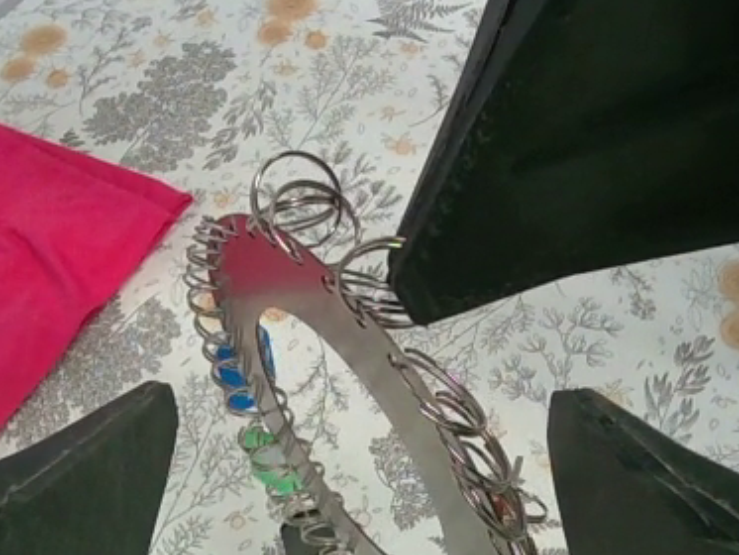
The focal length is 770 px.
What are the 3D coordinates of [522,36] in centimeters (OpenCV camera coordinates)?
(2.2, -3.5, 11.3)

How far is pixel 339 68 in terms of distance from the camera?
0.658 m

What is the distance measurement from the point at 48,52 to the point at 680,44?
667mm

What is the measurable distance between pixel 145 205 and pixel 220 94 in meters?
0.139

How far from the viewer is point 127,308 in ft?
1.717

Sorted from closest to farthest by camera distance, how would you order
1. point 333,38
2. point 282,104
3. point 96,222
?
1. point 96,222
2. point 282,104
3. point 333,38

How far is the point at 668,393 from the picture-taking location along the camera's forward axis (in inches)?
18.98

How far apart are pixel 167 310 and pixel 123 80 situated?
0.239 m

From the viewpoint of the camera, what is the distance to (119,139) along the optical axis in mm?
614

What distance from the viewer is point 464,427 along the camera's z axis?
149mm

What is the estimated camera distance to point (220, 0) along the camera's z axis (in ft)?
2.336

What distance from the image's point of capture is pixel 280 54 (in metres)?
0.669

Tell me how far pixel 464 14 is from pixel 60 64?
1.164ft

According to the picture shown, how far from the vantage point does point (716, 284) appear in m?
0.528

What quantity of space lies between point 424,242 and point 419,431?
0.042 meters

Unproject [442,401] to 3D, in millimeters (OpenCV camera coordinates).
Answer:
(14, 24, 149)

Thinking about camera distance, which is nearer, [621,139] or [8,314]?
[621,139]

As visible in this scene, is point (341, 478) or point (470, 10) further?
point (470, 10)

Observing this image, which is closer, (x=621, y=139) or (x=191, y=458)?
(x=621, y=139)

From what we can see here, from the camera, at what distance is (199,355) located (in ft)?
1.648

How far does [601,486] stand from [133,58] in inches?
25.22

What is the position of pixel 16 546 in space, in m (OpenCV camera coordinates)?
(-0.039, 0.030, 0.084)

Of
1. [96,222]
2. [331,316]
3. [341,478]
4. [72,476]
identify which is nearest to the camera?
[72,476]
